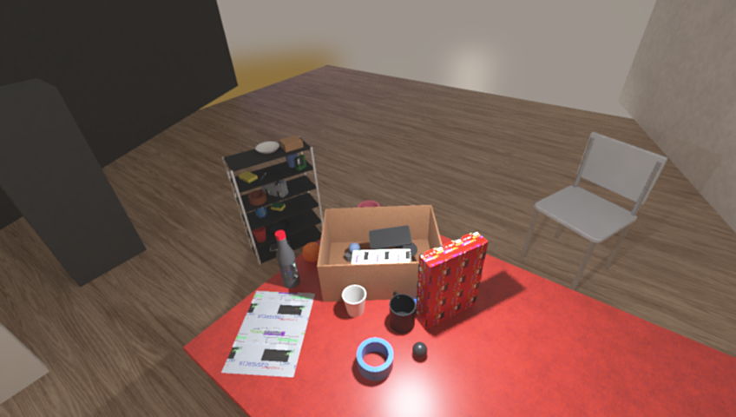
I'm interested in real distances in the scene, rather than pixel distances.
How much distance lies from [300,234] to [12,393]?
1809mm

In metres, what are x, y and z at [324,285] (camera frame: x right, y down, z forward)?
(-0.142, 0.249, 1.146)

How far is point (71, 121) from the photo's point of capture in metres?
2.117

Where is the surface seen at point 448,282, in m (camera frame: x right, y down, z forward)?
(0.230, 0.212, 1.011)

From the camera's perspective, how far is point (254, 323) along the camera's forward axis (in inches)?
44.78

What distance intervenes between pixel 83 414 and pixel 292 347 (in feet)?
4.995

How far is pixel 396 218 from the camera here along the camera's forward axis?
136.1cm

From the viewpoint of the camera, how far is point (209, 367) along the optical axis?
102.4 centimetres

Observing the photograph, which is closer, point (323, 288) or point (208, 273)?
point (323, 288)

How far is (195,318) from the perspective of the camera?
7.281 feet

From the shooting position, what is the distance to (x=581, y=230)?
80.73 inches

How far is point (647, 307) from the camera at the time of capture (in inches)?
84.67

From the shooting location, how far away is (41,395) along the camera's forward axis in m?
1.861

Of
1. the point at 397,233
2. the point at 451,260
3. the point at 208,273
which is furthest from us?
the point at 208,273

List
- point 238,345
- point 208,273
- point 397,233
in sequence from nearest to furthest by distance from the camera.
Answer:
point 238,345, point 397,233, point 208,273

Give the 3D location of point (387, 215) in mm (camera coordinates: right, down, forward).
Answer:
(75, 28, 1353)

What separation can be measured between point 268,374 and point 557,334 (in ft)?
2.813

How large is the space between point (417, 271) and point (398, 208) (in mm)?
299

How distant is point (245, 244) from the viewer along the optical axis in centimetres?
276.3

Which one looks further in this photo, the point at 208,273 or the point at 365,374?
the point at 208,273

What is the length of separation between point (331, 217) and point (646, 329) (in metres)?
1.070

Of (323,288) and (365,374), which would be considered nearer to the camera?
(365,374)

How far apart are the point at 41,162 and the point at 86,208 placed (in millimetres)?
381
